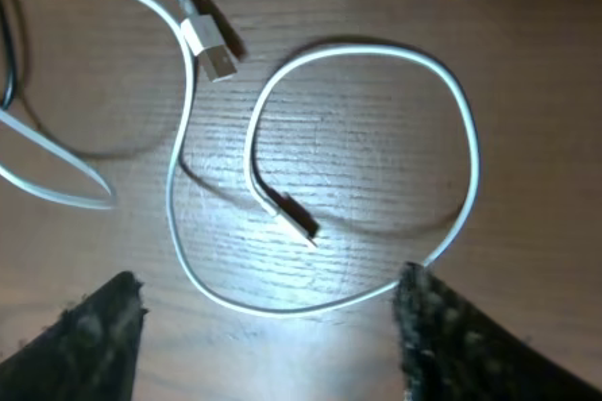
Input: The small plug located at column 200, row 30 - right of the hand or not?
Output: no
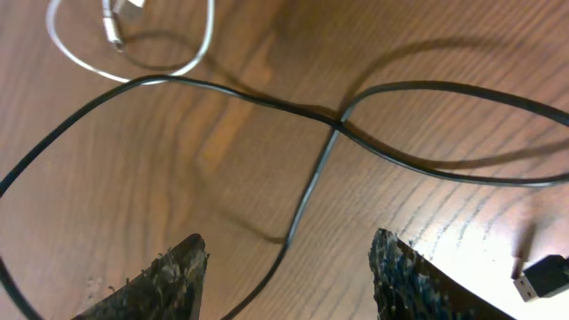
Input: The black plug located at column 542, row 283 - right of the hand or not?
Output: yes
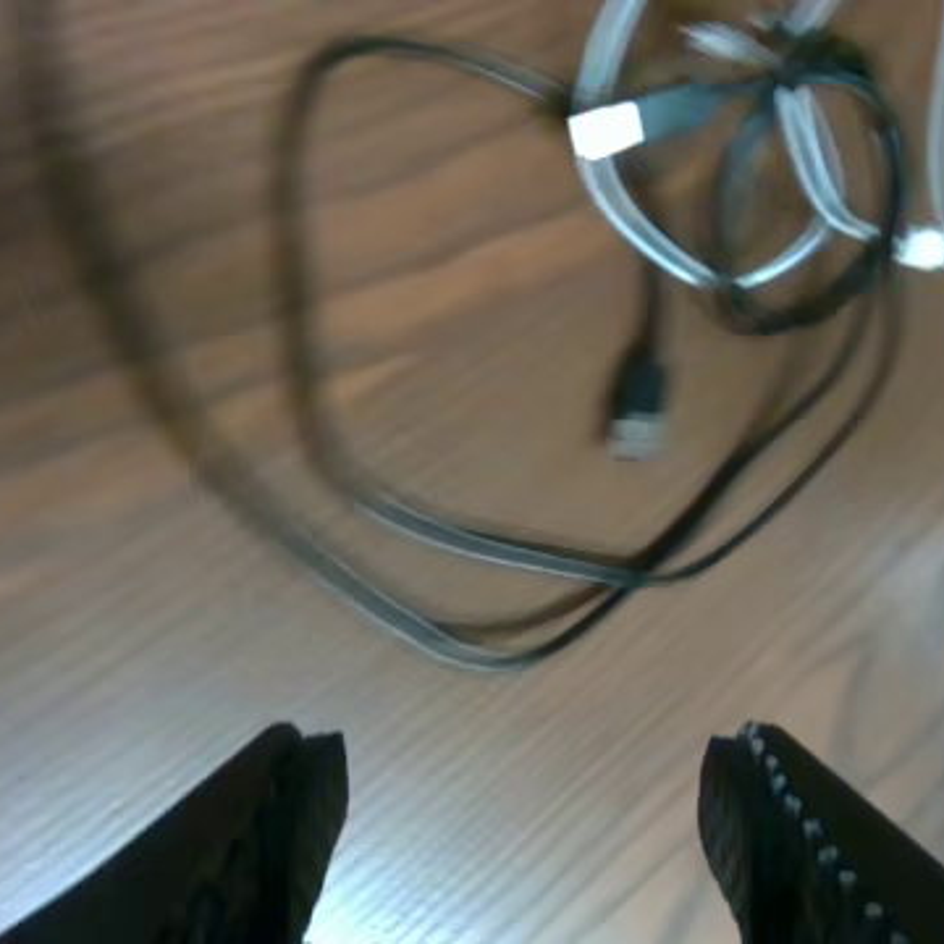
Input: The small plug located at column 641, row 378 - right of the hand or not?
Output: yes
